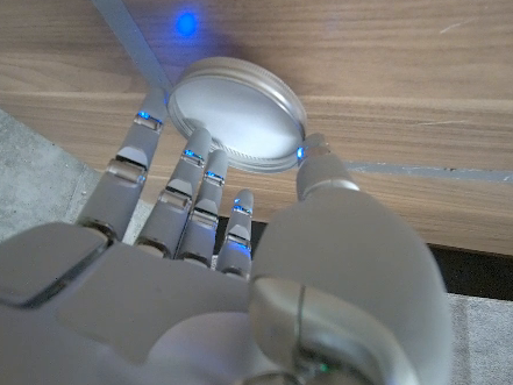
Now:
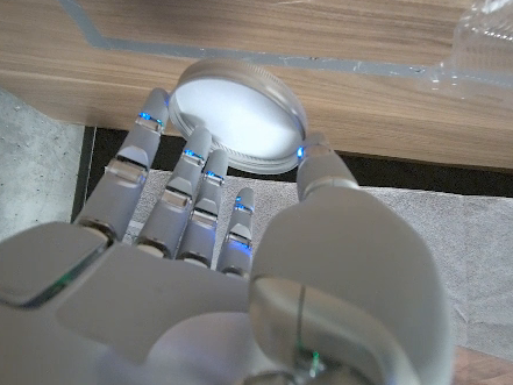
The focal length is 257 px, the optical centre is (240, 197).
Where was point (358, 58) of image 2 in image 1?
out of view
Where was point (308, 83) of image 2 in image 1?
[434, 188]
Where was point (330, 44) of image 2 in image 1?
[479, 157]
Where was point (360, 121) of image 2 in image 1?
[497, 224]
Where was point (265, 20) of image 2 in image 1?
[396, 137]
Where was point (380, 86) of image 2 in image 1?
out of view
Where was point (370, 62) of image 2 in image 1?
out of view
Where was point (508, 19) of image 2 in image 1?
out of view
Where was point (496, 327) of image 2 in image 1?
out of view
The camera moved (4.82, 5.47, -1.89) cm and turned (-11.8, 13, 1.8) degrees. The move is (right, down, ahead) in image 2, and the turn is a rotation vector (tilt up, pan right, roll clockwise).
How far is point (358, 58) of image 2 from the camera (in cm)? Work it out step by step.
Same point in image 1: out of view, so can't triangulate
Depth ≈ 25.3 cm
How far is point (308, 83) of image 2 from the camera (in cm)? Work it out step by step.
Same point in image 1: (434, 188)
Lens distortion: small, but non-square pixels can throw off triangulation
Depth ≈ 30.1 cm
